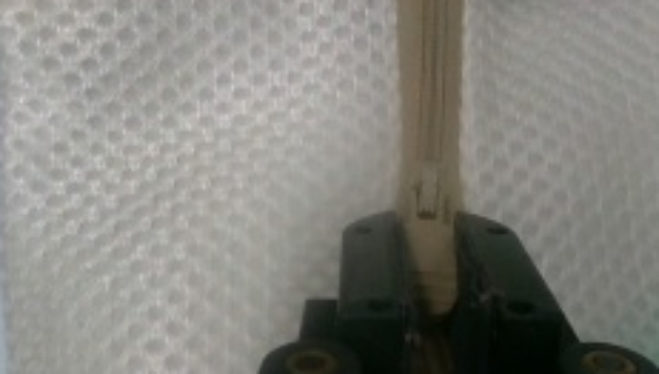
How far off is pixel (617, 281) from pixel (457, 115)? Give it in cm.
approximately 4.5 centimetres
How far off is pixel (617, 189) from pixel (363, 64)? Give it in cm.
approximately 5.6 centimetres
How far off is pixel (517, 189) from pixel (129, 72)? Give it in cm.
approximately 7.8 centimetres
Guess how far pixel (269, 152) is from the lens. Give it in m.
approximately 0.122 metres
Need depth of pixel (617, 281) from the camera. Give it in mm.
approximately 116 millimetres
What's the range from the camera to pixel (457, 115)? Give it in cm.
approximately 11.2 centimetres
